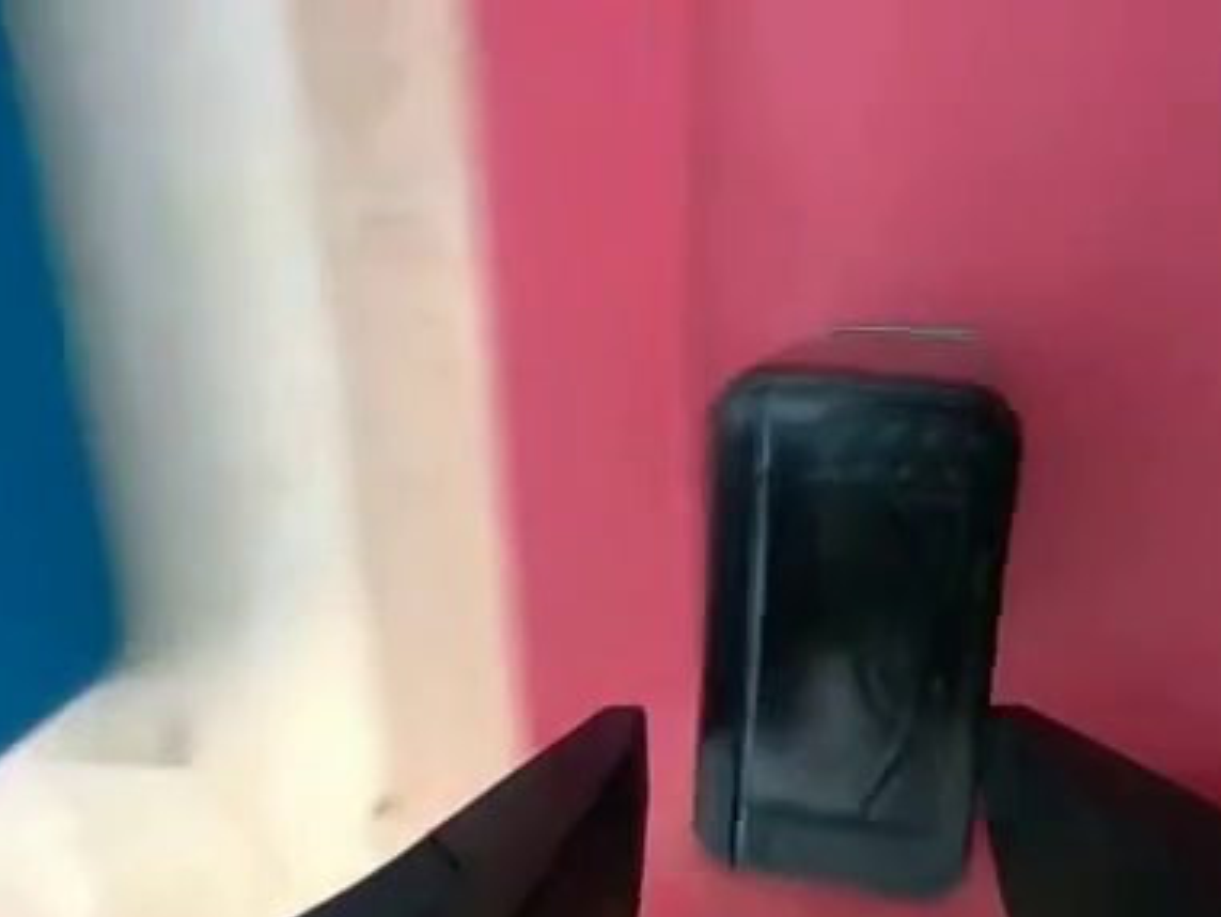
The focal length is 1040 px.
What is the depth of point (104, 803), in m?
0.234
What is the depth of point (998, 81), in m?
0.159
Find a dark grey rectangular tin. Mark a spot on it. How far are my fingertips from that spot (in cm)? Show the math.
Where the fingertips would meet: pixel (809, 768), depth ≈ 11.0 cm
Dark grey rectangular tin: pixel (857, 626), depth ≈ 10.3 cm
Ahead = object depth − fingertip depth = 10.3 − 11.0 = -0.7 cm
Right of the fingertips ≈ 0.4 cm
Down from the fingertips ≈ -1.5 cm
Distance = √(ahead² + right² + down²) = √((-0.7)² + 0.4² + (-1.5)²) = 1.7 cm
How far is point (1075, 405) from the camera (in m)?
0.170
